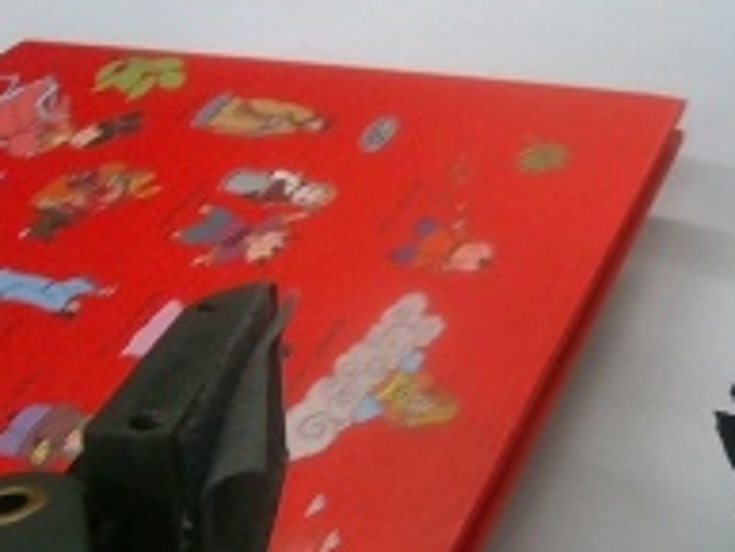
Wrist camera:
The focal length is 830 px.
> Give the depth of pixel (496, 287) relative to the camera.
182 millimeters
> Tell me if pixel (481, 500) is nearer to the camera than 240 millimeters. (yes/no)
yes
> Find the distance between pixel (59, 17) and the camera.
412 millimeters
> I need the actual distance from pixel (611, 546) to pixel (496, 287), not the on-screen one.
59 millimeters
